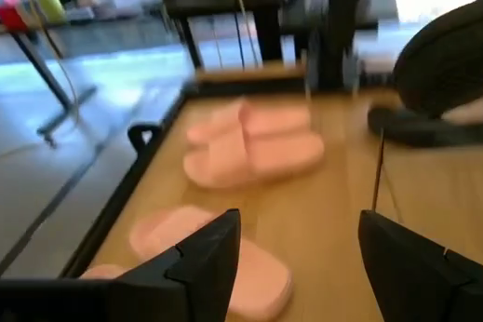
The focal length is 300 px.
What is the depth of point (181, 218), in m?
0.419
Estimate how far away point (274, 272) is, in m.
0.368
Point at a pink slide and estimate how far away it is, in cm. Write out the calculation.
Pixel: (270, 121)
Endpoints: (194, 125), (307, 109)
Size in pixels = √((307 - 194)² + (125 - 109)²) = 114 px
Actual size ≈ 23.9 cm
Depth = focal length · actual size / size in pixels = 300 · 23.9 / 114 = 62.9 cm
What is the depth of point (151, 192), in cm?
54.1
